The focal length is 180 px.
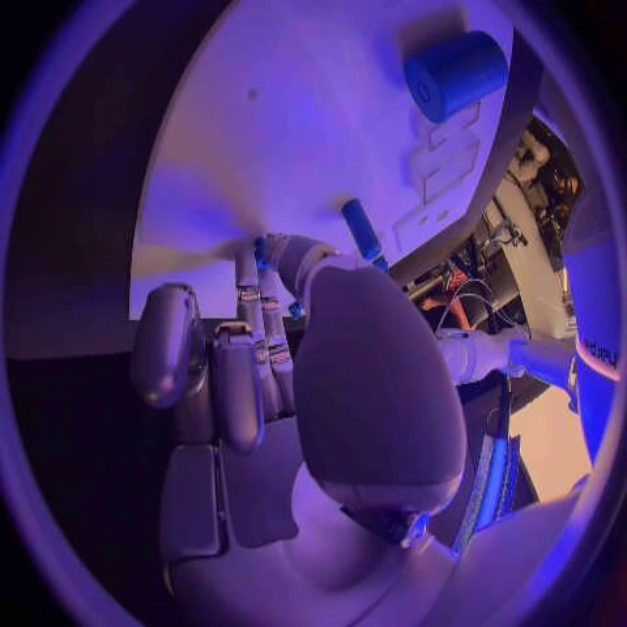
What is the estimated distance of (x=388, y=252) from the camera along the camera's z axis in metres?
0.26

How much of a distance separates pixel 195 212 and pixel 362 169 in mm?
114

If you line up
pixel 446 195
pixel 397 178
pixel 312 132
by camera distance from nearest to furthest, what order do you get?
pixel 312 132 < pixel 397 178 < pixel 446 195

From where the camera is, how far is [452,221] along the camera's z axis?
0.27 metres

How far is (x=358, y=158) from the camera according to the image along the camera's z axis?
100mm

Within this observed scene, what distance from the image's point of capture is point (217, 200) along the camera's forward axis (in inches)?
3.28

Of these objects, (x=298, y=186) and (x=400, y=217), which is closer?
(x=298, y=186)

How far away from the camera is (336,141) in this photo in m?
0.08

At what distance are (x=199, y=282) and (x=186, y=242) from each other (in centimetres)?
4.3

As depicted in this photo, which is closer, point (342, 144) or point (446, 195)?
point (342, 144)

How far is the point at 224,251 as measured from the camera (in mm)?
117

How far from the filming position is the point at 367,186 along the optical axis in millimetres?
126

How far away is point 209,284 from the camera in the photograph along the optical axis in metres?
0.14

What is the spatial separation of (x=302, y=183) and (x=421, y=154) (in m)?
0.10

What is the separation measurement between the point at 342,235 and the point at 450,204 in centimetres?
19.3

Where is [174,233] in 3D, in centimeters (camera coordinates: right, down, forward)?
(-8.0, -3.8, 8.3)

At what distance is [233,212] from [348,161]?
0.261 feet

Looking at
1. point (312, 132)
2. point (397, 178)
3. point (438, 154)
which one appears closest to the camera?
point (312, 132)

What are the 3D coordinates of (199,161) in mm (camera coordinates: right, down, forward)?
(-51, -57, 61)

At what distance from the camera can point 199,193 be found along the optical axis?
7.4cm

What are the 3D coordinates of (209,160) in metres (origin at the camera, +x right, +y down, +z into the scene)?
(-0.047, -0.058, 0.064)
